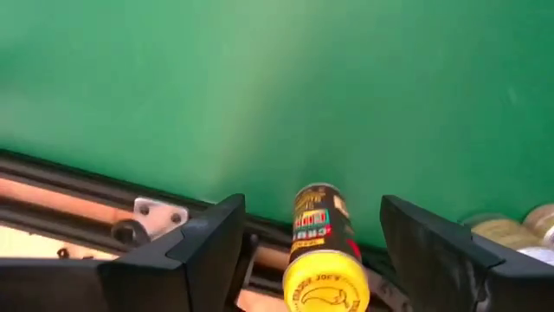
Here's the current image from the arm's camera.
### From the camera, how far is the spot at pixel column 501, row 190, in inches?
9.4 in

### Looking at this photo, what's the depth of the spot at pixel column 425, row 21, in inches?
8.0 in

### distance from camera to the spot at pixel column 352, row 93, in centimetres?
22.5 cm

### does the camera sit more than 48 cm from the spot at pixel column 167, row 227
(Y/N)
N

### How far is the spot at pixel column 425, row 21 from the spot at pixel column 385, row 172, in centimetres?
12.0 cm

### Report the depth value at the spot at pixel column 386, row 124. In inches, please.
9.1 in

